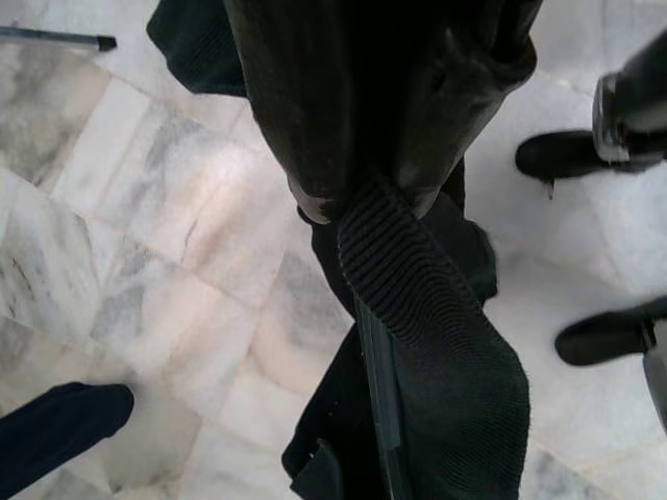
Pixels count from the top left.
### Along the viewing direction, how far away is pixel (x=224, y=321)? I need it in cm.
84.5 centimetres

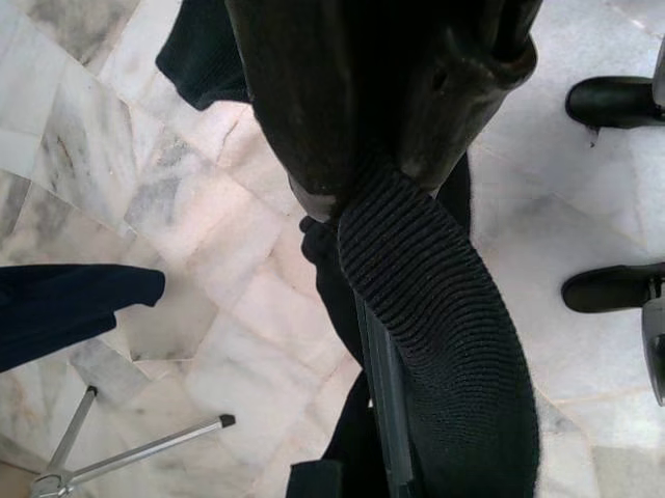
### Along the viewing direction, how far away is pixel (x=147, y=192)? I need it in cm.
97.2 centimetres

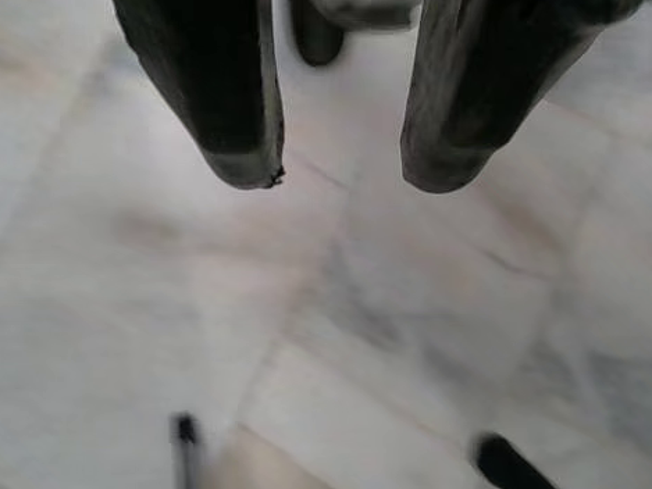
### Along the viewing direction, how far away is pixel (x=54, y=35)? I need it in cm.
59.8 centimetres

